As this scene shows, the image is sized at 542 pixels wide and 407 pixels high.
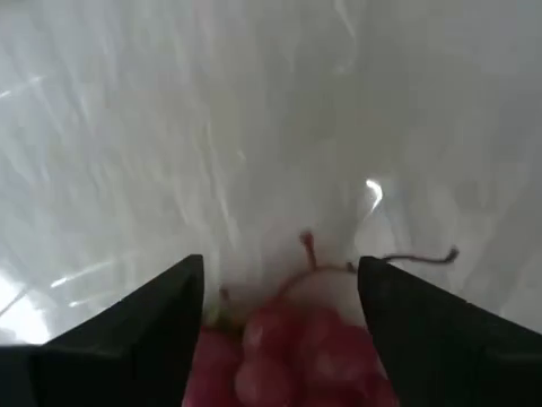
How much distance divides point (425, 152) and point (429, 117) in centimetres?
1.1

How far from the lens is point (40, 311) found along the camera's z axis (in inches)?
5.58

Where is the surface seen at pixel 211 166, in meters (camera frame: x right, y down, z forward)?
(-0.018, -0.011, 0.112)

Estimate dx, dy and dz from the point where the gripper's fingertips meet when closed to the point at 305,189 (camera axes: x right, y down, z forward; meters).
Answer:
(0.007, -0.025, 0.008)

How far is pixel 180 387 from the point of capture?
0.263ft

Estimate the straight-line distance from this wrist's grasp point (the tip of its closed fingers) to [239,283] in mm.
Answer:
33

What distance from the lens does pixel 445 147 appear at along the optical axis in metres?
0.112

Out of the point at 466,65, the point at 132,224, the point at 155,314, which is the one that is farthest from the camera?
the point at 132,224

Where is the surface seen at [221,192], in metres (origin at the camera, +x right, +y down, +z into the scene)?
(-0.016, -0.003, 0.117)

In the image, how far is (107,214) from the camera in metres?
0.119

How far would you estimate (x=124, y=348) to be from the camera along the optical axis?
0.180ft

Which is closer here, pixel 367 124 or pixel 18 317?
pixel 367 124

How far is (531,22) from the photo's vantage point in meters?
0.095

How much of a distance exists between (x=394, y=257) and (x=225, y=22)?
0.095 meters

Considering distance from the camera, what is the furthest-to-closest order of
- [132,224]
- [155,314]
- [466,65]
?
[132,224]
[466,65]
[155,314]

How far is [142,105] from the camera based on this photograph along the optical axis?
0.101m

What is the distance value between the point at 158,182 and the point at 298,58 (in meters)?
0.056

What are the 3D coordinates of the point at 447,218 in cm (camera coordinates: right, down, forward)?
(5.9, 0.5, 12.6)

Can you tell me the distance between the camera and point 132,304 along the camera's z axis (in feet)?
0.232

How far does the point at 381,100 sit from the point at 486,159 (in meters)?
0.040

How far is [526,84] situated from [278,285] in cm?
9.9

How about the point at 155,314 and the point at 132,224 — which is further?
the point at 132,224

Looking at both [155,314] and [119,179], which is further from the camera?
[119,179]

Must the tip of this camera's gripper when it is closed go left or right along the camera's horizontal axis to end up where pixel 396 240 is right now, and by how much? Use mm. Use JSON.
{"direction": "right", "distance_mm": 40}

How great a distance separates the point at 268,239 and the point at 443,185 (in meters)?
0.059

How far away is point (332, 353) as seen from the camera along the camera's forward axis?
115 millimetres

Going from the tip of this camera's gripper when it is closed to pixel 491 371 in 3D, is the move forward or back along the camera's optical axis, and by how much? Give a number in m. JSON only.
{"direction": "back", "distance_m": 0.052}
